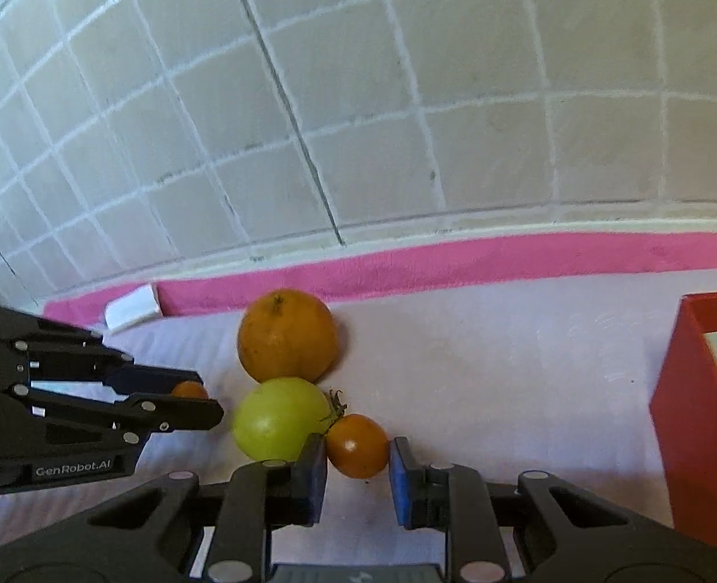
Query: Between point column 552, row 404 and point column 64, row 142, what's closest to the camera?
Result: point column 552, row 404
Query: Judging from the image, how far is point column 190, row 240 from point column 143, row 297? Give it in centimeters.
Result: 6.4
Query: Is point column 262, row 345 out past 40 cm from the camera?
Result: No.
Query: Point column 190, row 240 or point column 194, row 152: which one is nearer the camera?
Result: point column 194, row 152
